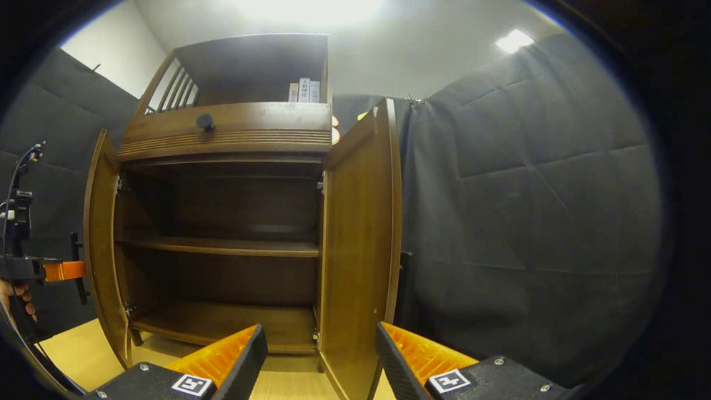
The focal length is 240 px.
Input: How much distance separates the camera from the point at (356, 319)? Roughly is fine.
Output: 256mm or so.
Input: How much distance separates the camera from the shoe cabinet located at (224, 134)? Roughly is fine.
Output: 409mm or so.
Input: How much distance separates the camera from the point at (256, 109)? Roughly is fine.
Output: 450mm or so.
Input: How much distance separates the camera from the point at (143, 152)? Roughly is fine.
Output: 332mm or so.
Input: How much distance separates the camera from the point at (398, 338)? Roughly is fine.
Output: 115mm or so.
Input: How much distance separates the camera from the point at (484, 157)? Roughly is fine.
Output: 887mm or so.
